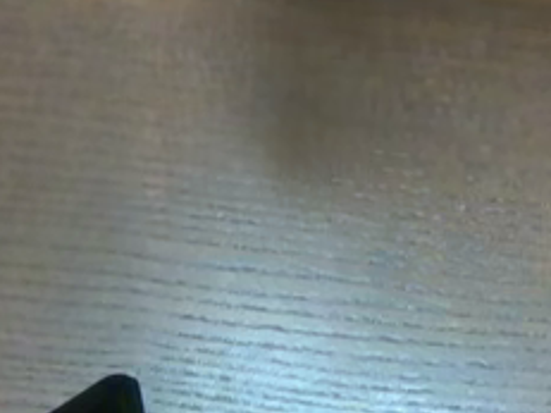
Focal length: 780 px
[request] Tell me how far into the scene point 108,263 sits, measured from the camera. Answer in centimeters. A rough figure will do.
[reply] 22 cm
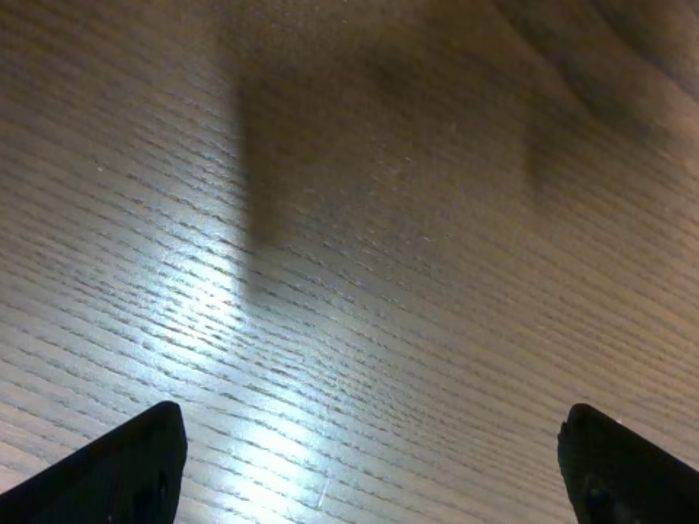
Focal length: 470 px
[request] Tell me how far into the scene point 102,111 sits, measured from the camera. Answer in centimeters. A rough figure will do.
[reply] 13 cm
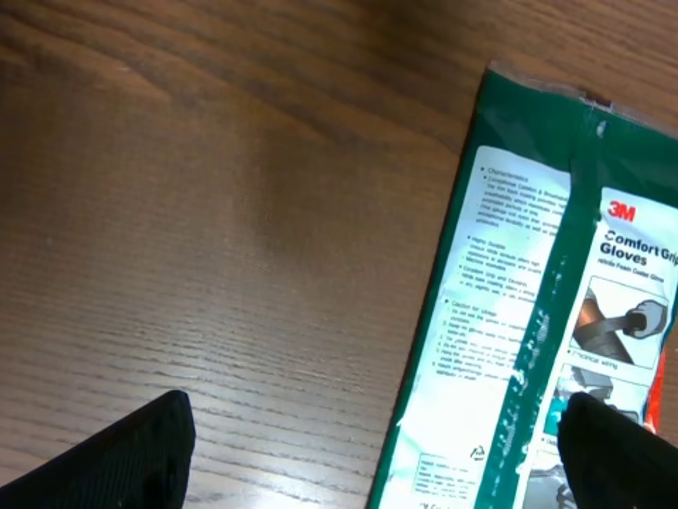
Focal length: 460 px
[request] Tell me how far into the scene point 579,205 sits, measured from the camera. Answer in centimeters. A rough figure will do.
[reply] 22 cm
